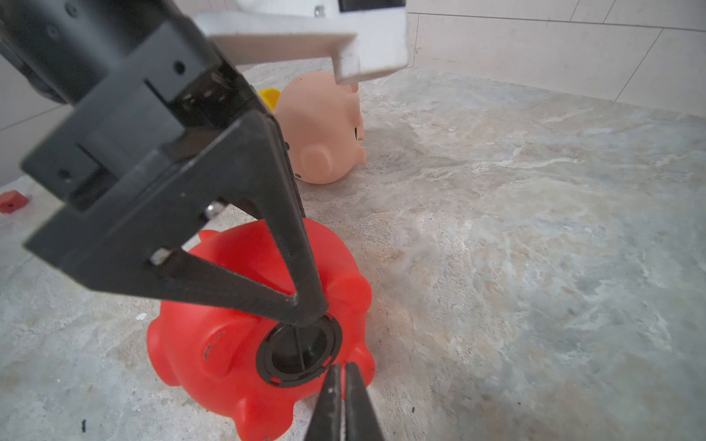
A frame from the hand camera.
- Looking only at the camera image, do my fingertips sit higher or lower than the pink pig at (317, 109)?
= lower
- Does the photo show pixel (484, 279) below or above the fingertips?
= above
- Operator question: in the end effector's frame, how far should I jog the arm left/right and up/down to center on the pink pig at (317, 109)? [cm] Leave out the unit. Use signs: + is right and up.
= [-2.6, 8.1]
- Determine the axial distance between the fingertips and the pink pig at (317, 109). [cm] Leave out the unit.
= 20.5
